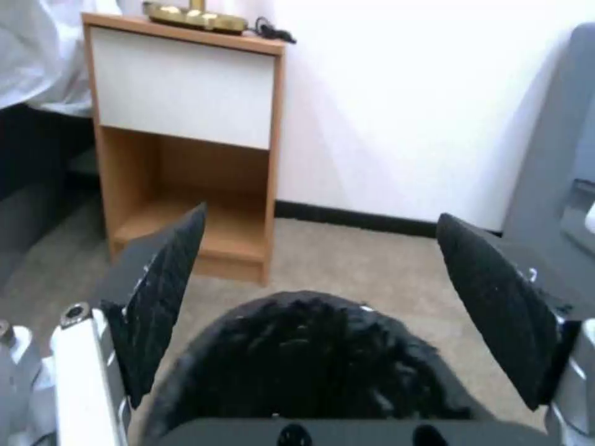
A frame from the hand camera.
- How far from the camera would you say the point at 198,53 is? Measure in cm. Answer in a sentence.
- Measured from the camera, the point at 198,53 is 59.5cm away.
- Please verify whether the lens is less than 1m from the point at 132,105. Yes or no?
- Yes.
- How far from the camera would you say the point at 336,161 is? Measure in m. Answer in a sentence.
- Looking through the camera, the point at 336,161 is about 1.017m away.
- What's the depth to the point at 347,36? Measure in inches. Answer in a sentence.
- Relative to the camera, the point at 347,36 sits at a depth of 35.2in.
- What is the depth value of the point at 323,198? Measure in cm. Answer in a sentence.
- The point at 323,198 is at a depth of 105.9cm.
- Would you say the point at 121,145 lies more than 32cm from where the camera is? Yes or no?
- Yes.
